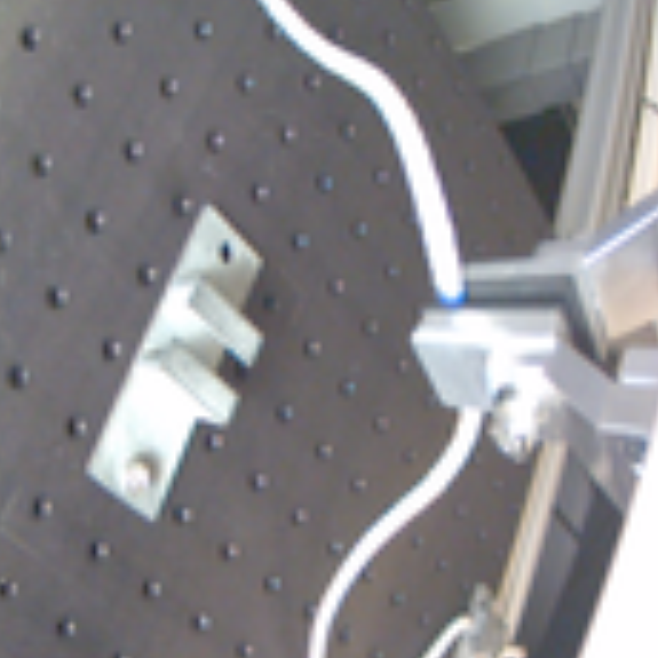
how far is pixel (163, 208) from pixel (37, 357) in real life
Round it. 6 cm
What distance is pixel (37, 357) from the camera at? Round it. 18 cm
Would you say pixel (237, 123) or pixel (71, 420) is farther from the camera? pixel (237, 123)
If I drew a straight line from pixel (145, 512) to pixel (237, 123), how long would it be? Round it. 12 cm
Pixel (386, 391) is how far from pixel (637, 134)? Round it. 29 cm
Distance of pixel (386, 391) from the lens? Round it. 28 cm
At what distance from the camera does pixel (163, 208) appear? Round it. 21 cm
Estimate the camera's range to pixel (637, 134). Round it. 42 cm
